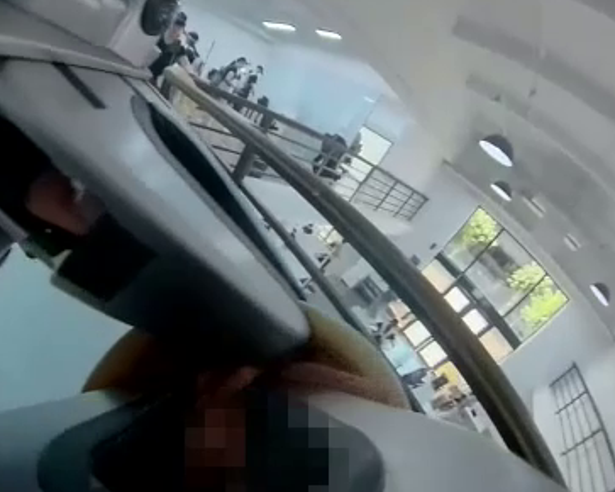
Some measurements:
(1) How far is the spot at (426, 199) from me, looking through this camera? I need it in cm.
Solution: Roughly 756.8 centimeters.
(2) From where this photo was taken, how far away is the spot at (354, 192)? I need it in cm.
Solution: Roughly 534.9 centimeters.
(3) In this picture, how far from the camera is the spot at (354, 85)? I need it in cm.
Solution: Roughly 531.8 centimeters.
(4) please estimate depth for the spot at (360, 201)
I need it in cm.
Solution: Roughly 558.9 centimeters.
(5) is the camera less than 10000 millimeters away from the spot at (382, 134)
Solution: Yes.
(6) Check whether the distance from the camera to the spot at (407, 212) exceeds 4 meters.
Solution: Yes.
